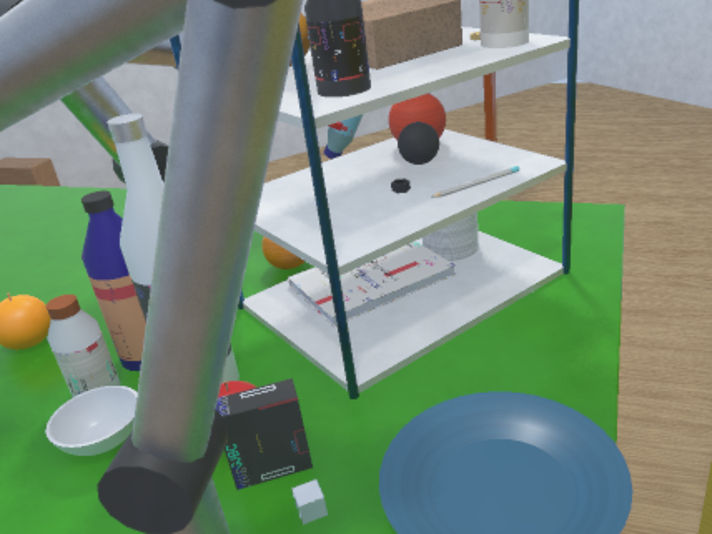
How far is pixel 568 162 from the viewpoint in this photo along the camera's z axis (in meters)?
0.778

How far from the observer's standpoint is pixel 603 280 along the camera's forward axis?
2.711ft

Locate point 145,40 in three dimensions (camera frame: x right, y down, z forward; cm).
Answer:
(-9.1, -9.8, 29.4)

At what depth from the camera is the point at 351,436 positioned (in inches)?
25.32

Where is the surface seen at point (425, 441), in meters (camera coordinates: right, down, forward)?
(0.064, 0.160, 0.604)

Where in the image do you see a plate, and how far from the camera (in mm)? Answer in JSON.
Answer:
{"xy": [506, 488], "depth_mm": 557}

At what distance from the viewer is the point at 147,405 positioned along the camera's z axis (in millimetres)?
368

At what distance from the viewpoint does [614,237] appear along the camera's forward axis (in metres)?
0.920

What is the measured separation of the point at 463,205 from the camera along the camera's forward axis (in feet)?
2.333

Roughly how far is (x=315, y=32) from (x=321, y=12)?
1.9cm

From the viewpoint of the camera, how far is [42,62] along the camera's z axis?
1.024ft

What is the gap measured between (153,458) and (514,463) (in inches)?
12.93

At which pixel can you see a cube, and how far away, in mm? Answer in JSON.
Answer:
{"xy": [310, 501], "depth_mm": 552}

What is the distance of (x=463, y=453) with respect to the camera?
59.8 centimetres
